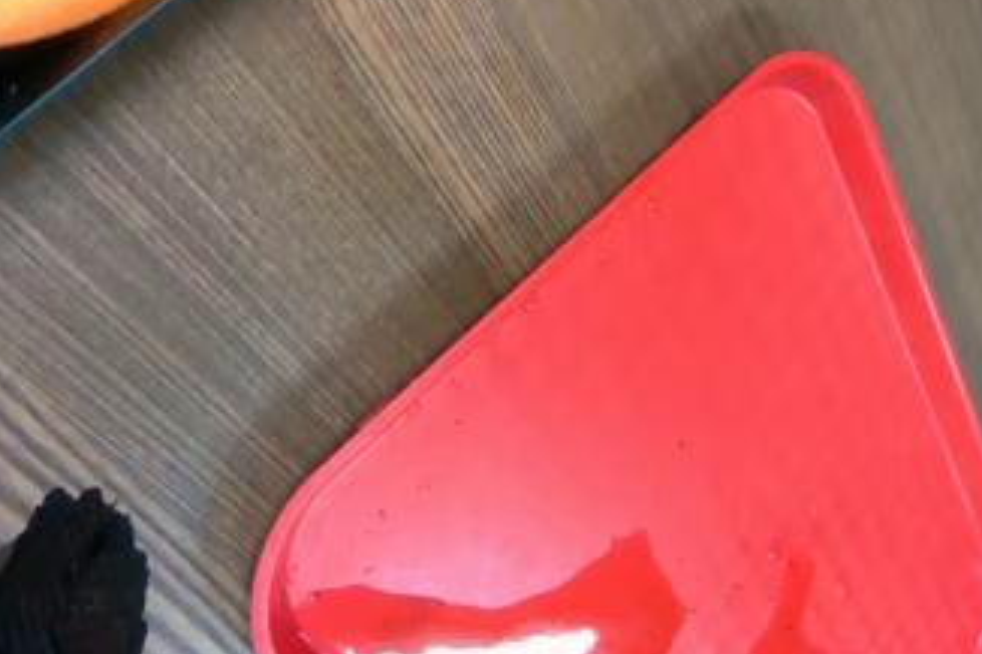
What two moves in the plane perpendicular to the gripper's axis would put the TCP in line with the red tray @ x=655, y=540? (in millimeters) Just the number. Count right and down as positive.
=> (12, 215)
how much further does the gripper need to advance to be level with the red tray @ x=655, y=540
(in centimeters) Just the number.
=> 21.9
